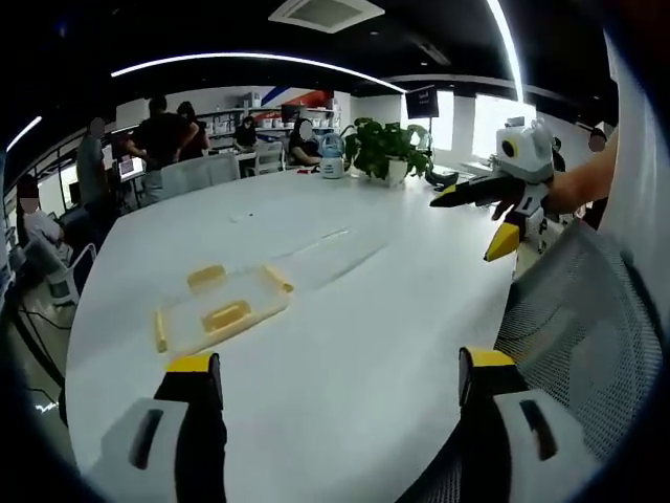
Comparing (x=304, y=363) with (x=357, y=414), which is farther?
(x=304, y=363)

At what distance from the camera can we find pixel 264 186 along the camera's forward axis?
87.3 cm

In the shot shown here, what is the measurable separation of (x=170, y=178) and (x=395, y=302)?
1.163m

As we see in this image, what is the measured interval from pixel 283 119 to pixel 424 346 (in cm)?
428.2

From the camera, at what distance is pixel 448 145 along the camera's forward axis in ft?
15.360

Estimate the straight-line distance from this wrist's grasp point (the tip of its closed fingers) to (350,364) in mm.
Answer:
99

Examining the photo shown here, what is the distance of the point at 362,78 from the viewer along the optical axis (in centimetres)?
469.1

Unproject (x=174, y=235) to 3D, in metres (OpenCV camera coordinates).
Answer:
(-0.422, -0.042, 0.451)

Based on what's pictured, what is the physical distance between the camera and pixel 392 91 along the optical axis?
503.1 centimetres

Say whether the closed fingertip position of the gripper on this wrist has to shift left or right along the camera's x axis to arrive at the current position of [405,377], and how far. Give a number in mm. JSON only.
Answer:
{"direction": "right", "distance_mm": 67}

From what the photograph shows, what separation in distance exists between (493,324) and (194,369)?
317mm

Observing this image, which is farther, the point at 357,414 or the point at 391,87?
the point at 391,87

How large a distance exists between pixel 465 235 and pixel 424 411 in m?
0.438

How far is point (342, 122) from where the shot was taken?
591.7cm

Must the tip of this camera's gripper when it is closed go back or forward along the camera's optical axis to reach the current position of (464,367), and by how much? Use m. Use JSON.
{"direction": "back", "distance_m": 0.038}

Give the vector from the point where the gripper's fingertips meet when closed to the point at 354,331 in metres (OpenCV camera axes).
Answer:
(0.019, 0.040, 0.114)

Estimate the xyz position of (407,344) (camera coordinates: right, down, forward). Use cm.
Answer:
(7.4, 10.1, 22.0)

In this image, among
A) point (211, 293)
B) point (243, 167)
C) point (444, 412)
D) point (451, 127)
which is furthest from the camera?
point (451, 127)

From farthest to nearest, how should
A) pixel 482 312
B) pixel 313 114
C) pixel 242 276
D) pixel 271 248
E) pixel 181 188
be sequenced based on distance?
pixel 313 114 → pixel 181 188 → pixel 271 248 → pixel 242 276 → pixel 482 312

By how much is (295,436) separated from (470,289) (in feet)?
1.004

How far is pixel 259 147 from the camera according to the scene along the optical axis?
9.069 feet

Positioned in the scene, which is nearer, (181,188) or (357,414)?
(357,414)

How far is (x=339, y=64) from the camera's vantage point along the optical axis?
3.801m

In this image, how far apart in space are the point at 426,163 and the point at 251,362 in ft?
2.867

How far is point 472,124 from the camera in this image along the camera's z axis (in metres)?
4.112

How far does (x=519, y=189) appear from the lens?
21.6 cm

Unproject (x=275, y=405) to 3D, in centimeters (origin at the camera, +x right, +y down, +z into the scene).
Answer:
(-5.6, 13.6, 15.6)
